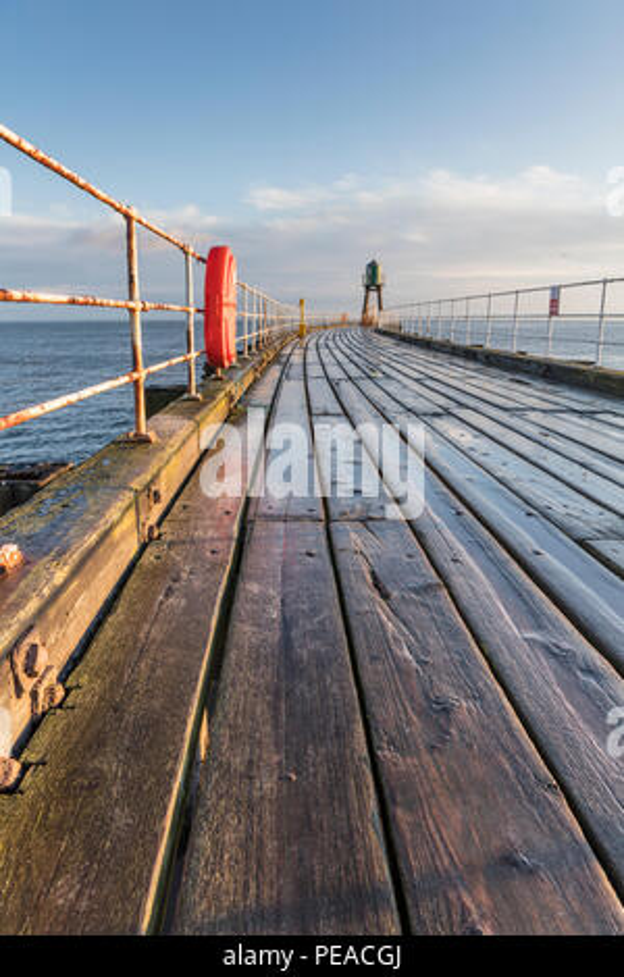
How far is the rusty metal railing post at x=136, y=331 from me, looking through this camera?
103.5 in
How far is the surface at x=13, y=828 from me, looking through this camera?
54.0 in
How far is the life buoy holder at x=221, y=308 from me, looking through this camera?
185.1 in
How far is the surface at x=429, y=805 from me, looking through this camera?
56.7 in
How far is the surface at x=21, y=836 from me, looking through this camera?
53.6 in
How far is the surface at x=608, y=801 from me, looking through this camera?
57.5 in
